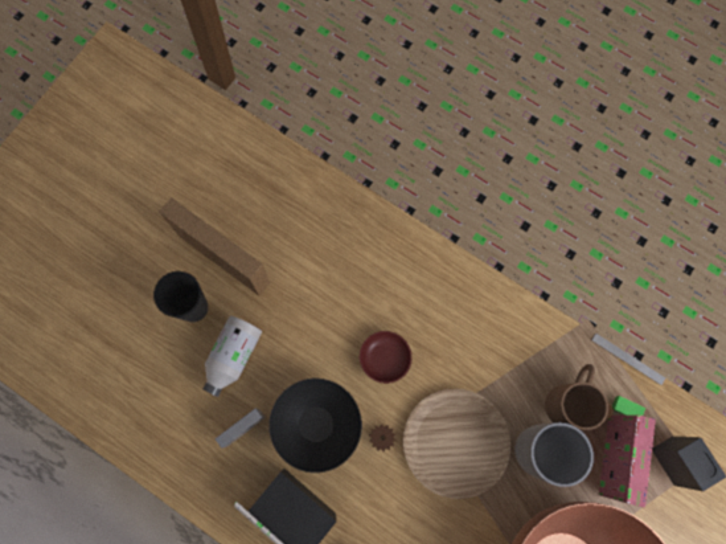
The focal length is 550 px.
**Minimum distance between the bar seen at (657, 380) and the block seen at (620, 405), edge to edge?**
52 millimeters

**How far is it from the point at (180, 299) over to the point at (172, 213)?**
163 millimeters

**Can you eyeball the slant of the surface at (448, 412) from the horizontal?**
0 deg

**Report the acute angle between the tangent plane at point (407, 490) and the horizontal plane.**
0 deg

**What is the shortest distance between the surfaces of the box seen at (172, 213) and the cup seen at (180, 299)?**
48 millimeters

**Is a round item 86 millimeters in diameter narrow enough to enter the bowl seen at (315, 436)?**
yes

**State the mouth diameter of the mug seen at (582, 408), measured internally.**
69 millimeters

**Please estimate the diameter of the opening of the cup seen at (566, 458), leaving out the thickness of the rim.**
88 millimeters

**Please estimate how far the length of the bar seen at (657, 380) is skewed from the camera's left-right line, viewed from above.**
34 deg

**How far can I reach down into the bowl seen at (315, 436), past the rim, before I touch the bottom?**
59 millimeters

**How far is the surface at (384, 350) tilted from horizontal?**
2 deg

